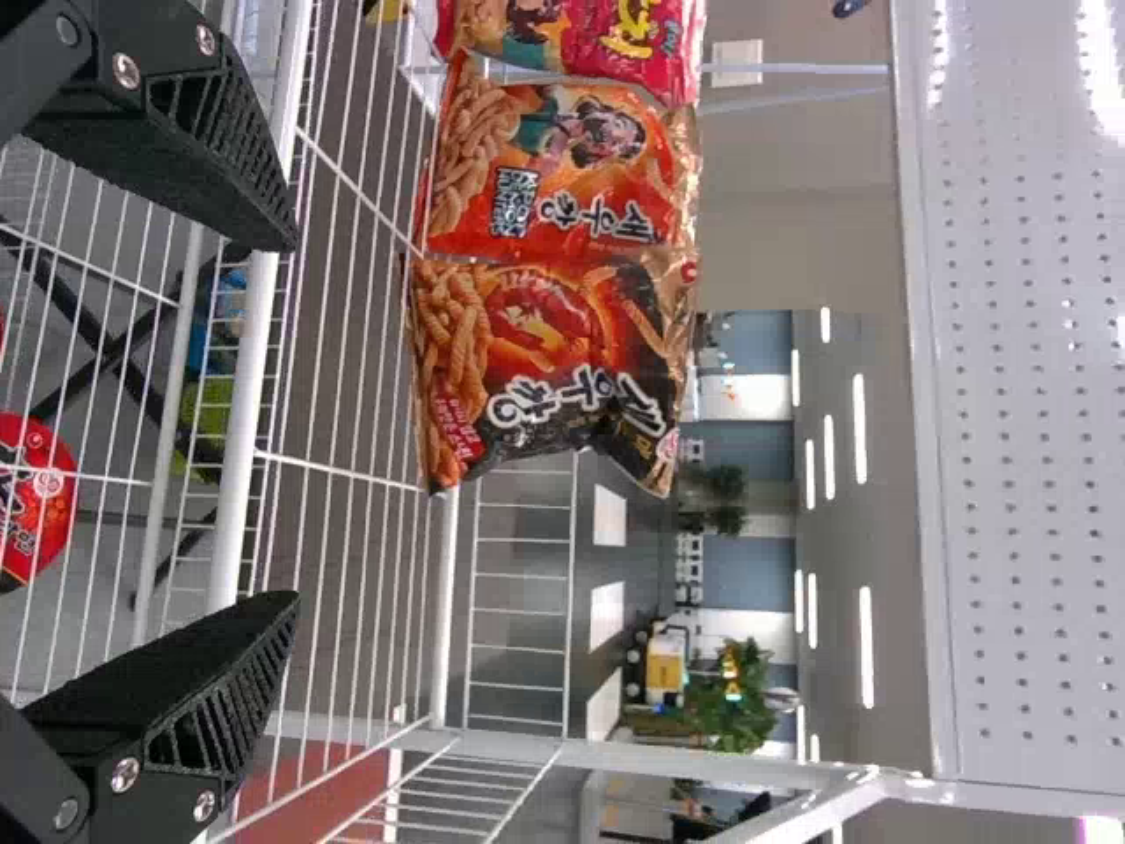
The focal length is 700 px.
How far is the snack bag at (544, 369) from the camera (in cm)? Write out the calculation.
True size ≈ 17.5 cm
Edge pixels: (418, 366), (683, 374)
Apparent size = √((683 − 418)² + (374 − 366)²) = 265 px
Depth = focal length × true size / apparent size = 700 × 17.5 / 265 = 46.2 cm
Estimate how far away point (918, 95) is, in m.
0.53
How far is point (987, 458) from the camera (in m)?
0.47
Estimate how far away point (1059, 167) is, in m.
0.50
